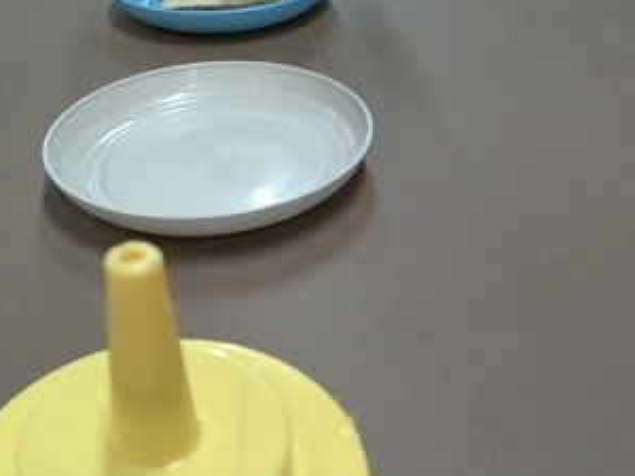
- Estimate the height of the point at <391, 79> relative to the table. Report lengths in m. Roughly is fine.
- The point at <391, 79> is 0.00 meters above the table.
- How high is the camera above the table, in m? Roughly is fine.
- The camera is 0.26 meters above the table.
